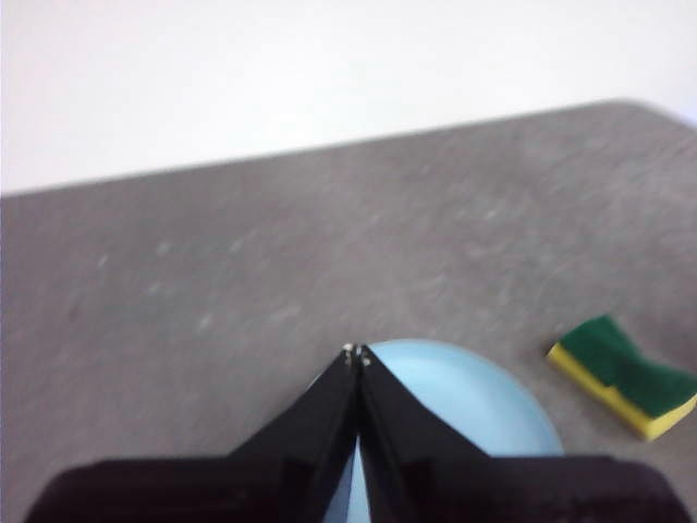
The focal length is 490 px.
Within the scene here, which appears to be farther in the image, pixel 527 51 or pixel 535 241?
pixel 527 51

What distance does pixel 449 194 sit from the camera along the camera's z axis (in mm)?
728

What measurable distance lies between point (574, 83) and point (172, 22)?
0.757 metres

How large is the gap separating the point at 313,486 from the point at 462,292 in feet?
1.619

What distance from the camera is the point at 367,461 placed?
10.7 cm

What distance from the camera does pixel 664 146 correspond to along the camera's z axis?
905mm

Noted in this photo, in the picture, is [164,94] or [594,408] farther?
[164,94]

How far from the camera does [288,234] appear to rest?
2.065 ft

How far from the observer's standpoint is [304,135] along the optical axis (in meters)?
0.813

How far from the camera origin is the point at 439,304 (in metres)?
0.532

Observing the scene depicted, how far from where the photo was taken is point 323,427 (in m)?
0.088

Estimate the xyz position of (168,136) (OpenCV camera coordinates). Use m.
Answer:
(-0.275, -0.184, 0.725)

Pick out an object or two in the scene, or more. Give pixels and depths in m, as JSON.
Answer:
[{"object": "cloth", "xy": [626, 374], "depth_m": 0.425}, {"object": "plate", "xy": [468, 404], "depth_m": 0.424}]

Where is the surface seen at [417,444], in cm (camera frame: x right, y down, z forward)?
(1.0, 3.0, 8.2)

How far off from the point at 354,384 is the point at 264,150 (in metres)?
0.735

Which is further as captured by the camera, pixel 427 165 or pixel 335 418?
pixel 427 165

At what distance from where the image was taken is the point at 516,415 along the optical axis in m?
0.406

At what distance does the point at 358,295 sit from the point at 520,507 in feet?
1.598
